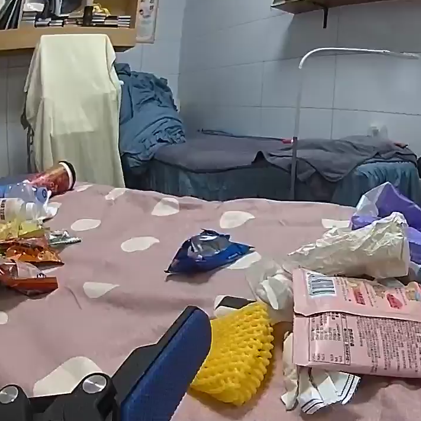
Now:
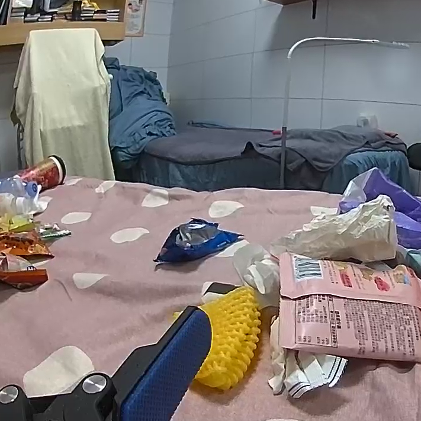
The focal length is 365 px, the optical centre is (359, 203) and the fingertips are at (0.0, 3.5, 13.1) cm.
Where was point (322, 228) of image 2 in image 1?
[335, 244]
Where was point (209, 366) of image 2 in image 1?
[223, 382]
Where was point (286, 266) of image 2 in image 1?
[299, 283]
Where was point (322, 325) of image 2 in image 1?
[335, 343]
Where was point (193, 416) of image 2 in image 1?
out of view
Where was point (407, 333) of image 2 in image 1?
[418, 351]
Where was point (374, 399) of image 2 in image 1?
[385, 416]
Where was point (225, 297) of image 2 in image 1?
[238, 312]
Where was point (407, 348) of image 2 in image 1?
[419, 365]
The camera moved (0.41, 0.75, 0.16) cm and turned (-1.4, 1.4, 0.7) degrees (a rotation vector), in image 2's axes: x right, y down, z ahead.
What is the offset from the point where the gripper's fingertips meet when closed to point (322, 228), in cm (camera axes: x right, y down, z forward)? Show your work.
In image 1: (335, 244)
Lens distortion: small
With the camera's turn undone = (335, 244) rotated by (1.4, -1.4, -0.7) degrees = (327, 235)
Shift in y = 235 - 228 = 7 px, too small to triangulate
Depth ~ 31.6 cm
Right of the camera = (x - centre x) * depth / focal length = (322 - 359) * 31.6 / 365 = -3.2 cm
Down from the camera = (y - centre y) * depth / focal length = (228 - 203) * 31.6 / 365 = 2.2 cm
Offset = (right, down, depth) - fingertips = (-3.2, 2.2, 31.6) - (0.0, 3.5, 13.1) = (-3.2, -1.3, 18.5) cm
Between the fingers? no
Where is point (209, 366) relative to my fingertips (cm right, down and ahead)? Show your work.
In image 1: (223, 382)
Lens distortion: too large to triangulate
Depth ~ 20.3 cm
Right of the camera ~ -9.6 cm
Down from the camera ~ 10.5 cm
Offset = (right, down, depth) - fingertips = (-9.6, 10.5, 20.3) - (0.0, 3.5, 13.1) = (-9.6, 7.0, 7.2) cm
Between the fingers? no
